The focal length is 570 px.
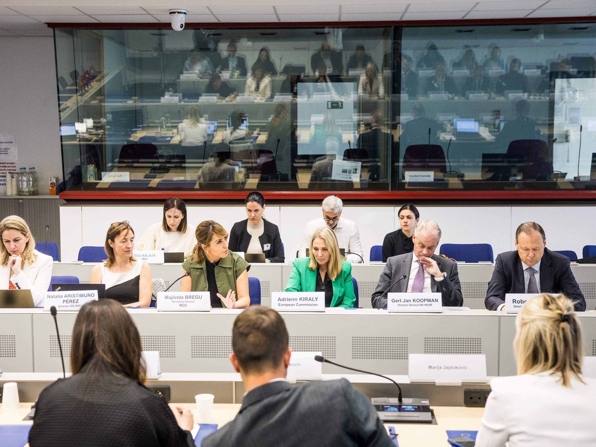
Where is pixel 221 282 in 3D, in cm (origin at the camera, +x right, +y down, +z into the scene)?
(-52, 40, 388)

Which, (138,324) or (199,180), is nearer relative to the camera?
(138,324)

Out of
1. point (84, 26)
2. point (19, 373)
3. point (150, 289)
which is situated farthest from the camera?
point (84, 26)

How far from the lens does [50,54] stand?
288 inches

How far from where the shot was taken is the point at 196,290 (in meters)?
3.88

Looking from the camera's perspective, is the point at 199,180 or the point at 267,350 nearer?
the point at 267,350

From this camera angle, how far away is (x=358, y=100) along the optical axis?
6.77 meters

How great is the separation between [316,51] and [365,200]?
187 cm

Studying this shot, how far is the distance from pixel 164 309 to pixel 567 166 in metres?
5.50

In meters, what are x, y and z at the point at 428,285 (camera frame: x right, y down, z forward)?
(0.88, 0.42, 3.87)

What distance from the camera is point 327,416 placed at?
1.38 m

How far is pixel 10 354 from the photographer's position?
2926 mm

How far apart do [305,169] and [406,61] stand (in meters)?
1.73

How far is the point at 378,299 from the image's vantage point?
3743 mm

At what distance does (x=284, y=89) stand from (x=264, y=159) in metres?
0.87

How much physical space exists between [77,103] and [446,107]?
14.3ft

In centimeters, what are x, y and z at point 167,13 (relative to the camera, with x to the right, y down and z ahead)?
(-141, -227, 613)

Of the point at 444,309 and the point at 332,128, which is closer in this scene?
the point at 444,309

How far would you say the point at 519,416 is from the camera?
5.58ft

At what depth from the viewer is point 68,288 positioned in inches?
126

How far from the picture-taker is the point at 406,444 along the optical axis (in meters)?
2.08

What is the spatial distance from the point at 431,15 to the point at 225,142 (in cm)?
275

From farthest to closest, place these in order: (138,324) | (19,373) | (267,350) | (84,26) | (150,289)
(84,26) > (150,289) > (138,324) > (19,373) > (267,350)
